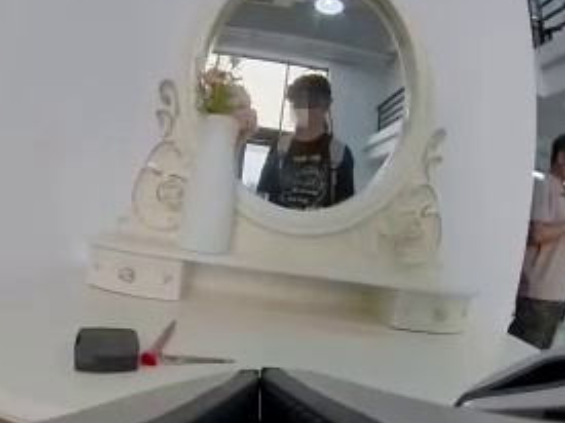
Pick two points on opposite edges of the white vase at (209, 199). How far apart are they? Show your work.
Physical size ~ 23.7 cm
Edges: (202, 252), (222, 116)
Size in pixels = sqrt((222 - 202)**2 + (252 - 116)**2) = 137 px
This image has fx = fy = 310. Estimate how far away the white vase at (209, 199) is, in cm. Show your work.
Distance from the camera = focal length * physical size / size in pixels = 310 * 23.7 / 137 = 53.6 cm
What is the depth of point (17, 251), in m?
0.632
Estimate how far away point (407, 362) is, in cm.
40.0
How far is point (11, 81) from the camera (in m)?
0.607
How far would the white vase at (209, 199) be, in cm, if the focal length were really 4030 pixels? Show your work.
Distance from the camera = focal length * physical size / size in pixels = 4030 * 23.7 / 137 = 697.2 cm
